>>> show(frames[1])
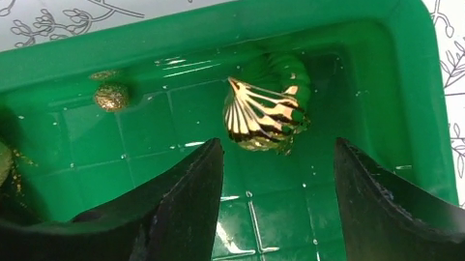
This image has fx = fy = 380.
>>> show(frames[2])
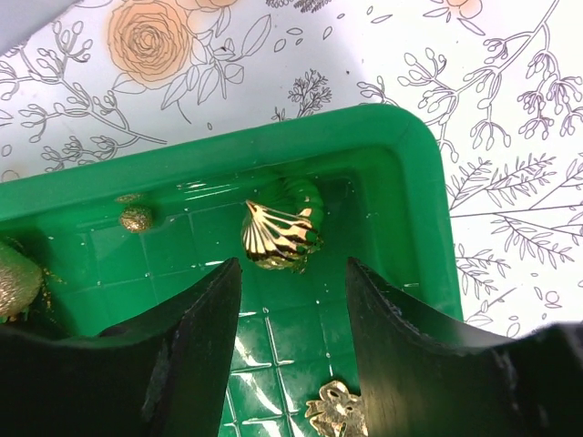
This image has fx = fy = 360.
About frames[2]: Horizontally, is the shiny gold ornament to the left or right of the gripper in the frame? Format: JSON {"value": "left"}
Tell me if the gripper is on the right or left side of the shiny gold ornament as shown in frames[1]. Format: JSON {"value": "right"}
